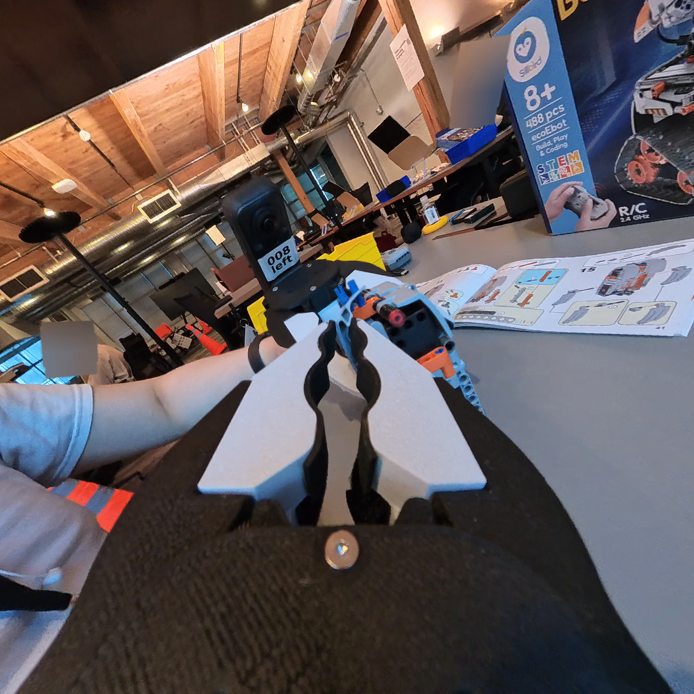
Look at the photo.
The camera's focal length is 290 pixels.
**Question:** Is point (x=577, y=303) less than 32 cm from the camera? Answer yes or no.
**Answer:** Yes

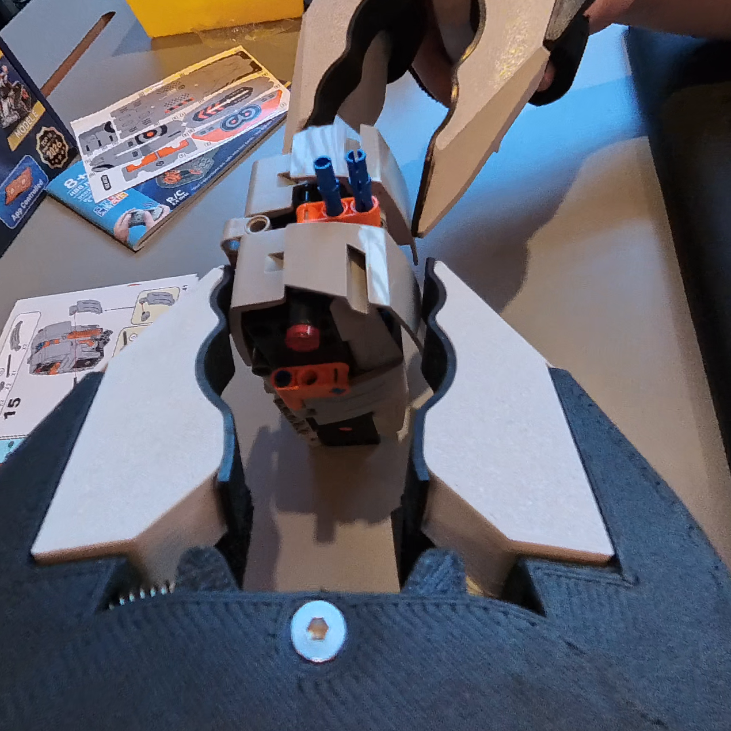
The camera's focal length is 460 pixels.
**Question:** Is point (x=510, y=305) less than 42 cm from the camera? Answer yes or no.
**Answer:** Yes

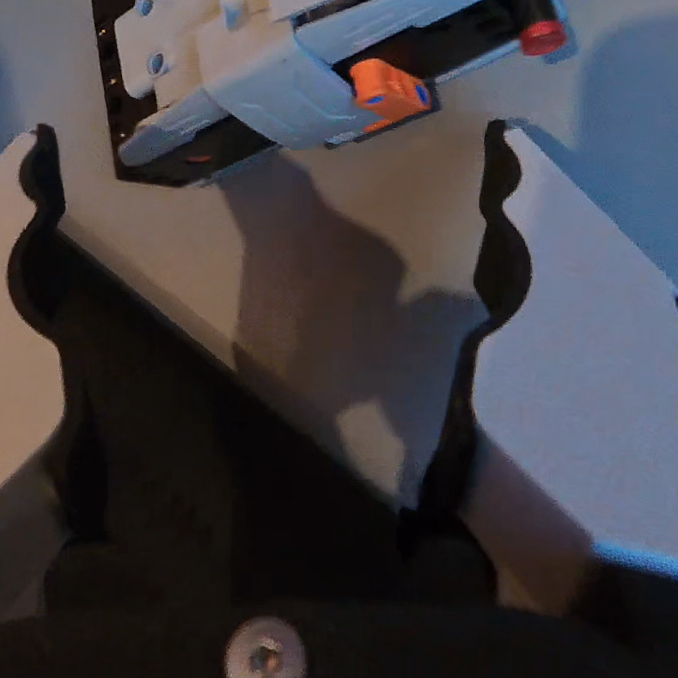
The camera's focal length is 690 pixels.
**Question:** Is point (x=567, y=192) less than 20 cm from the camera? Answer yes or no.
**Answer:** Yes

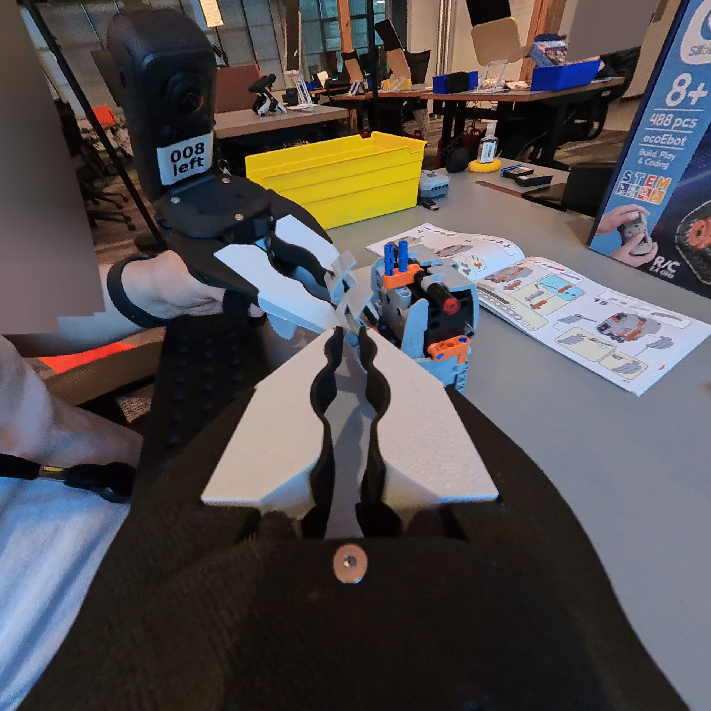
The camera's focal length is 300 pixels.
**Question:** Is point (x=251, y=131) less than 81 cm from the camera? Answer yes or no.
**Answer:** No

